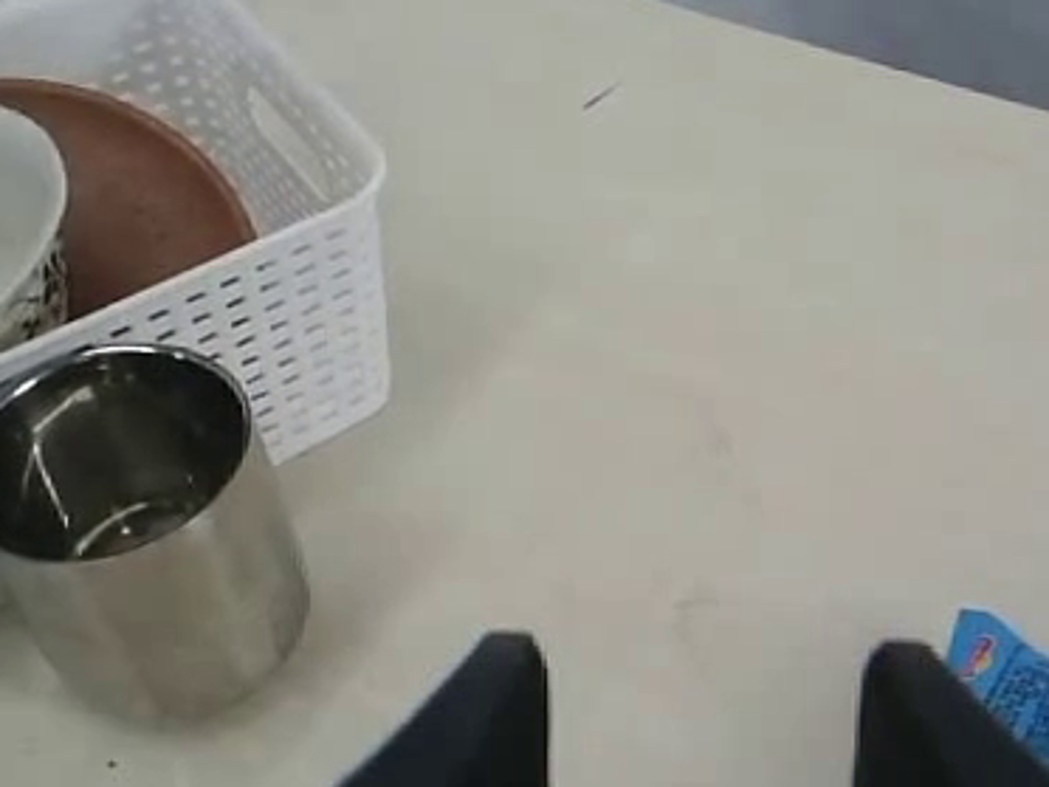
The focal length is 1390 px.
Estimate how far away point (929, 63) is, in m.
0.900
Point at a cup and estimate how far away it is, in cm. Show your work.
Position in the image: (117, 486)
Edges: (58, 362), (228, 702)
Size in pixels = sqrt((228 - 58)**2 + (702 - 362)**2) = 380 px
Actual size ~ 9.5 cm
Distance from the camera = focal length * actual size / size in pixels = 1390 * 9.5 / 380 = 34.8 cm
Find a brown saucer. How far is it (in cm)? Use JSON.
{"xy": [153, 210], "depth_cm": 43.4}
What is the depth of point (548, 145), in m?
0.521
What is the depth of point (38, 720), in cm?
36.5
